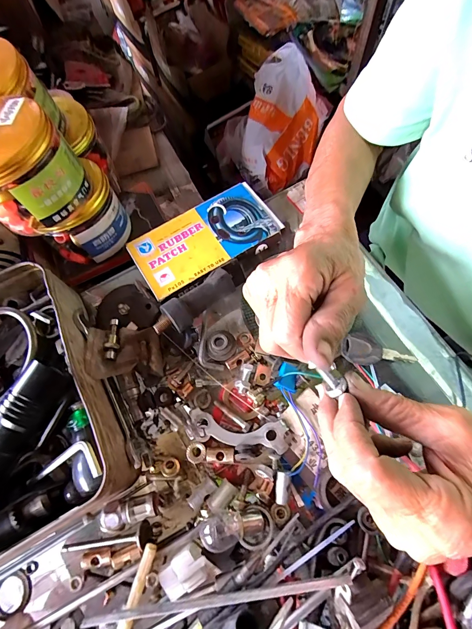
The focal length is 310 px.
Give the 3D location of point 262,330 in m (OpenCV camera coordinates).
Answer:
(0.017, 0.011, 0.206)

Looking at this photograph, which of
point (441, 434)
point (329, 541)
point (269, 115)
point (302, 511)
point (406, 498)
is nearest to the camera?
point (406, 498)

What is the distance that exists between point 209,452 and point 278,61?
112.3 cm

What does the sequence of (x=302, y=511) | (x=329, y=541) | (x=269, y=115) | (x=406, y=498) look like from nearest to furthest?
(x=406, y=498)
(x=329, y=541)
(x=302, y=511)
(x=269, y=115)

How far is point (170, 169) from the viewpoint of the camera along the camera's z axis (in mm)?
516

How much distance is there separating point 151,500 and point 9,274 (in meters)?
0.218

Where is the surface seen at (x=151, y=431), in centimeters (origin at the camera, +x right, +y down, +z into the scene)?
(-7.1, 9.9, 26.4)

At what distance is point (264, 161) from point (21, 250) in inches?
32.96

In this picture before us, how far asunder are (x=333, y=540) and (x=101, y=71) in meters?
0.781

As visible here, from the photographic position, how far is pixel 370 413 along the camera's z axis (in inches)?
6.81

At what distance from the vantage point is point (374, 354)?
26.5cm

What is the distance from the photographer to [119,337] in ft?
0.908

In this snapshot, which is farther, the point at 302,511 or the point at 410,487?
the point at 302,511

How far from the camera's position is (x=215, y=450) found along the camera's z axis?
248 millimetres

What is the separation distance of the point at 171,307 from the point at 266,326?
0.096 meters

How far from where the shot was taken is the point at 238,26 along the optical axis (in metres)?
1.239

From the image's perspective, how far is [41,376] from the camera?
21.3cm

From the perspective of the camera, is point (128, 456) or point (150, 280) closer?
point (128, 456)

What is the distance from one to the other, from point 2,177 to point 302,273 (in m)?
0.211

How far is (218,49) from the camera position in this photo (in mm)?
1266

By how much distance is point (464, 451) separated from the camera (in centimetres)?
15.5

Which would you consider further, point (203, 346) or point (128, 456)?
point (203, 346)

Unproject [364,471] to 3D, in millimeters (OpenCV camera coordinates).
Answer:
(58, 71, 140)
